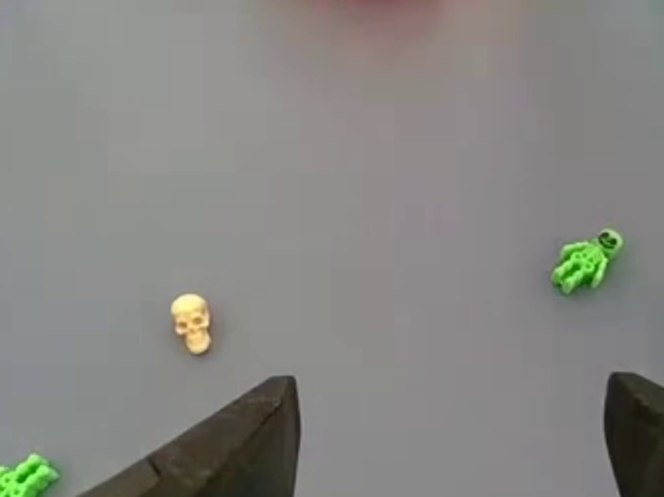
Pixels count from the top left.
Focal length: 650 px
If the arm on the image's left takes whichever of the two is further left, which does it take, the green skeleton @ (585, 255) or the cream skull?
The cream skull.
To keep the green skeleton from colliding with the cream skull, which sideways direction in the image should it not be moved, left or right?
Left.
